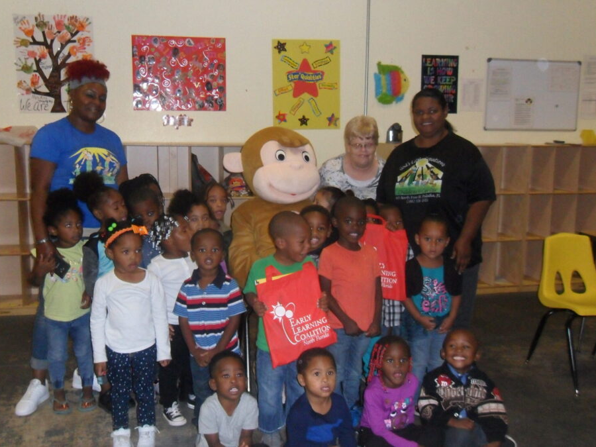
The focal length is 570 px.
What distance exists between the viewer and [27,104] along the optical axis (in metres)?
4.44

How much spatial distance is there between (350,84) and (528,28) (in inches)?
69.2

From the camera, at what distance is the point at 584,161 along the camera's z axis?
527 centimetres

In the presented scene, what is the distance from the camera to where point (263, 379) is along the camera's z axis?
7.63 feet

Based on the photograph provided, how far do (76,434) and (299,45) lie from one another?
3417 mm

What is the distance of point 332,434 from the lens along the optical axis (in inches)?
82.8

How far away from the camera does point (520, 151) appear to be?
16.5ft

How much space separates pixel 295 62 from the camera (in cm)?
474

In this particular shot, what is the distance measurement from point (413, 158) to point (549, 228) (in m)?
3.05

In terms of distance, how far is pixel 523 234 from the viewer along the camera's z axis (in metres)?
5.02

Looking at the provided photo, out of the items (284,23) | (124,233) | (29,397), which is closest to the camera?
(124,233)

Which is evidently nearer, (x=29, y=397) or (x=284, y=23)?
(x=29, y=397)

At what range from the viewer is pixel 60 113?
4.51 m

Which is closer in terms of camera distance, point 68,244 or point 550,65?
point 68,244

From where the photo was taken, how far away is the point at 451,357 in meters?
2.31

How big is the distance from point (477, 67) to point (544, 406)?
324cm

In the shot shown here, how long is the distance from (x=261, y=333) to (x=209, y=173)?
251 cm

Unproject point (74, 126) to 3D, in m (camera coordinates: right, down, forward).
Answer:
(-1.09, -0.47, 2.75)

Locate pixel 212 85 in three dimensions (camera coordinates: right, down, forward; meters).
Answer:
(-0.71, -1.13, 4.66)

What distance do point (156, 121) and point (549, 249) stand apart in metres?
3.10

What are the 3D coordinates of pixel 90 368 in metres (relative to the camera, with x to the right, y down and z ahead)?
(-1.03, 0.72, 2.82)

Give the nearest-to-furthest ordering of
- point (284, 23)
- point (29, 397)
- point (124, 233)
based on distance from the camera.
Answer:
point (124, 233), point (29, 397), point (284, 23)

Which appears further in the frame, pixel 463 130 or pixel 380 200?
pixel 463 130
